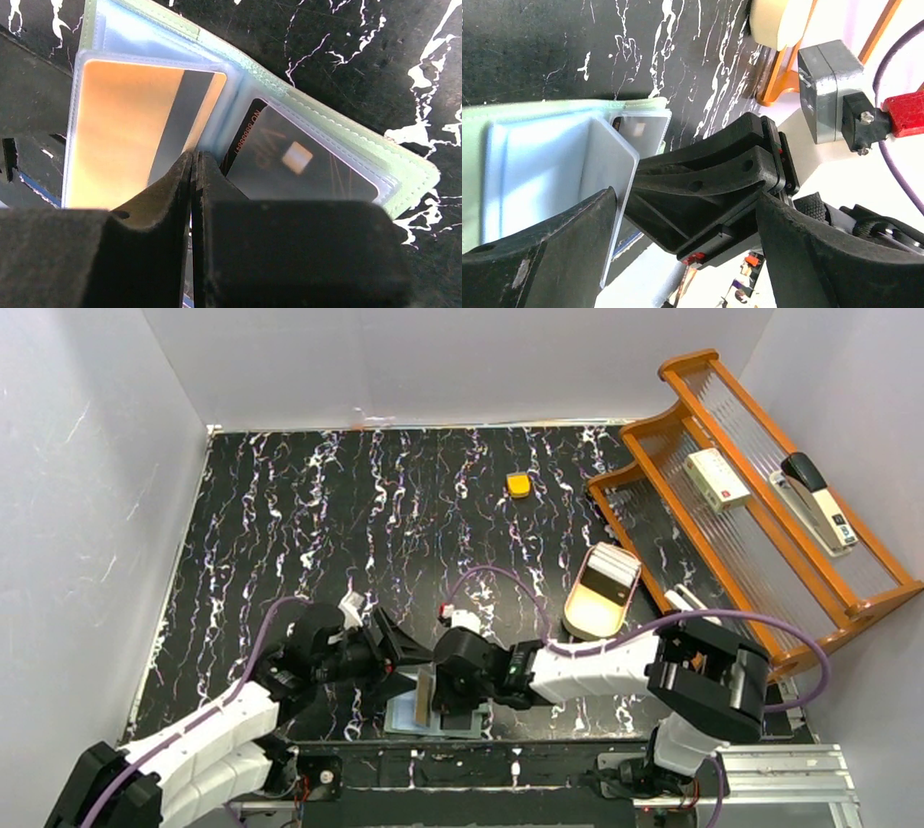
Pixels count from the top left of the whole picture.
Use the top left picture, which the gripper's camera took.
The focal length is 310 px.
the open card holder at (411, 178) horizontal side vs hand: Right.
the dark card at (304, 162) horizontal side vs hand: Right.
